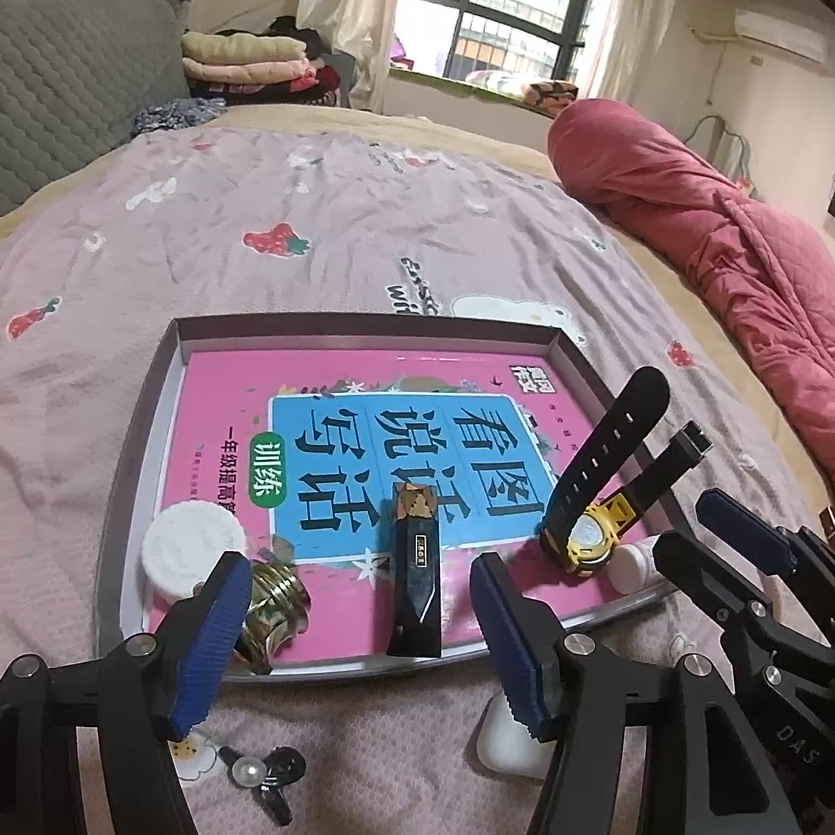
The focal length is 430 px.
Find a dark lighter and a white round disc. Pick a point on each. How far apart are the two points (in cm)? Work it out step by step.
Dark lighter: pixel (415, 634), depth ~ 15.8 cm
White round disc: pixel (185, 541), depth ~ 17.3 cm
Difference in the image plane ~ 10.5 cm
Depth difference = 17.3 - 15.8 = 1.5 cm
Total distance = sqrt(difference in the image plane**2 + depth difference**2) = sqrt(10.5**2 + 1.5**2) = 10.6 cm
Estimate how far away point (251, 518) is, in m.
0.208
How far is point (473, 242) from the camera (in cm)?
47.5
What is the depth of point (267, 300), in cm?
34.2
